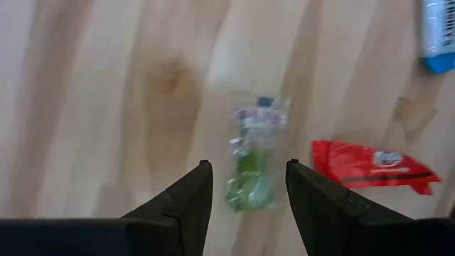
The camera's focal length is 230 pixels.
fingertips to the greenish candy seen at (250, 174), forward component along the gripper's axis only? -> 1.3 in.
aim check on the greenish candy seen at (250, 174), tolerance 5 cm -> Yes.
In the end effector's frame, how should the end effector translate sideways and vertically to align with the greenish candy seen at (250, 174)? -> 0.1 in to the right, 0.9 in down.
